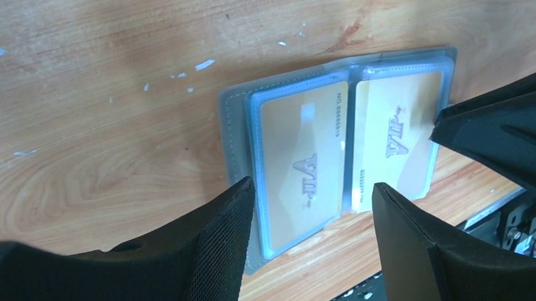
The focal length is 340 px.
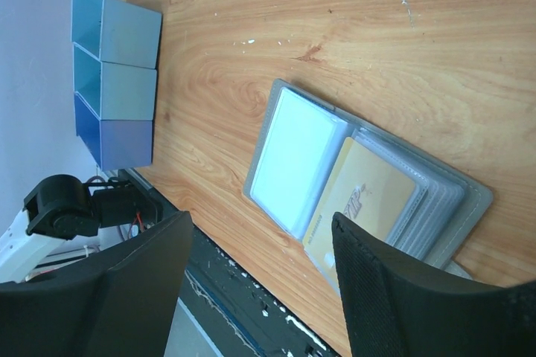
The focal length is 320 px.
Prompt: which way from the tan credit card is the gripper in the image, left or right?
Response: left

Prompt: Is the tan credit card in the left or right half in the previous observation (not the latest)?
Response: right

